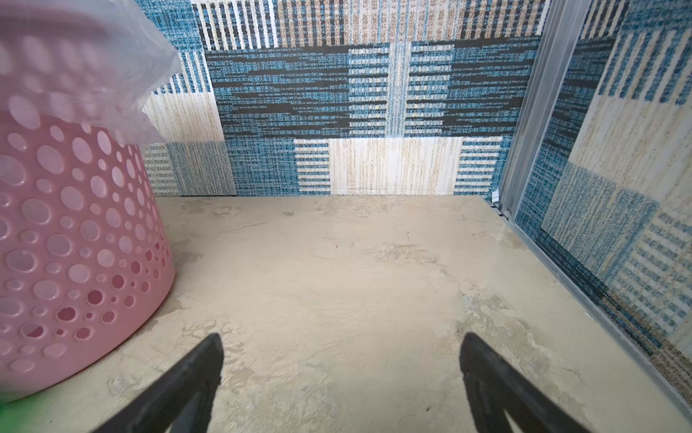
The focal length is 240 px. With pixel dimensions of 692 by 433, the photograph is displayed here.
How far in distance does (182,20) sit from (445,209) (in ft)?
1.794

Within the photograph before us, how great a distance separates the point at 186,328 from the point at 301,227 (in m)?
0.202

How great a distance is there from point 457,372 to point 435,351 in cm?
2.3

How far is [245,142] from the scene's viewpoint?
1.598ft

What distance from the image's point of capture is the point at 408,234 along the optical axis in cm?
39.3

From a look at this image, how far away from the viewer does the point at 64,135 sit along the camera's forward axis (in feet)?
0.574

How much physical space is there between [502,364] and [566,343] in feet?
0.794

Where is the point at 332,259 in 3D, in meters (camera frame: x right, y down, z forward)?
(-0.013, 0.061, 0.344)

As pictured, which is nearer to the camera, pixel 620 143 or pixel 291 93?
pixel 620 143

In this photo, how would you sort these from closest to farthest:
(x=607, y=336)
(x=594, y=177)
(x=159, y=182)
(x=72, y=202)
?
(x=72, y=202), (x=607, y=336), (x=594, y=177), (x=159, y=182)

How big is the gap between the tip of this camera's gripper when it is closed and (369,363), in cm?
15.4

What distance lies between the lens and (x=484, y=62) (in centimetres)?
39.3

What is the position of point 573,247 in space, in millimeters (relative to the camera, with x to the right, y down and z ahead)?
(302, 41, 316)

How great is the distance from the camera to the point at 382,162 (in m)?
0.485

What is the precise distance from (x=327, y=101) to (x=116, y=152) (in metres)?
0.318

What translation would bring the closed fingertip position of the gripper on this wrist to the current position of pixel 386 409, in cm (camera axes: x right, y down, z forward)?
(3.7, 9.5, 10.0)

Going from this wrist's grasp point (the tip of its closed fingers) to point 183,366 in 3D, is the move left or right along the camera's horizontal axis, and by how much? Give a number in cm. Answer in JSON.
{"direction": "left", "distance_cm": 4.9}

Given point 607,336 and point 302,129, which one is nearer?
point 607,336

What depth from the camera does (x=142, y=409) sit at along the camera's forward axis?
6.2cm

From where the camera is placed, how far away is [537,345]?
0.768 ft

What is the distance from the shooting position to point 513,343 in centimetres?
23.6

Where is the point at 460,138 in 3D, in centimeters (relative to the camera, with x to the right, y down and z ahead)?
(22.2, -13.1, 45.4)

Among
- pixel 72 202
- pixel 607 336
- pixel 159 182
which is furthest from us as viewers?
pixel 159 182

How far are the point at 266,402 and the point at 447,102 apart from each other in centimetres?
46.9

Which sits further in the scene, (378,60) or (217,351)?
(378,60)

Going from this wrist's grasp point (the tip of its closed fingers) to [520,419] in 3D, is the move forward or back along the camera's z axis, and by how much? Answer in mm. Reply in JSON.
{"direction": "back", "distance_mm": 29}

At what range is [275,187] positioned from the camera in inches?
20.79
